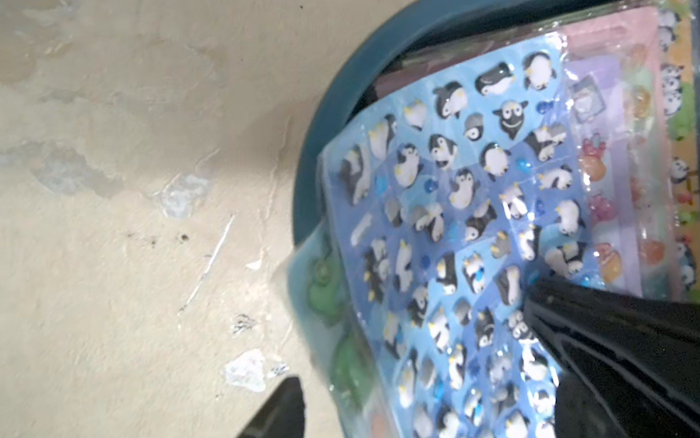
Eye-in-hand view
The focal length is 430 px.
### please estimate depth for the surface at column 634, row 140
In centimetres, please. Round it. Leave out the unit.
12

### Tell me how far into the scene the surface at column 455, row 288 sits, measured from the camera. In centimetres, please. Round it. Leave out the unit.
13

### How far is the surface at column 646, row 142 from the surface at column 665, row 261 in centimetres? Round it. Leave out the unit.
5

### Compared with the surface at column 593, row 340, is the surface at column 199, row 172 farther from the camera?
Yes

### Is the surface at column 665, row 261 in excess of 7.6 cm from the lens?
Yes

### When you look at this photo, can you tell me which of the two, the surface at column 646, row 142 or the surface at column 118, row 394, is positioned farther away from the camera that took it?
surface at column 118, row 394

### Kindly provide the distance between the surface at column 593, row 340 and the surface at column 118, row 394. In centimetres, please. Round it. Leave out the unit.
17

### how far is it the surface at column 455, row 288 to the surface at column 634, row 140
In centimetres, please. Round it. Leave out the unit.
7

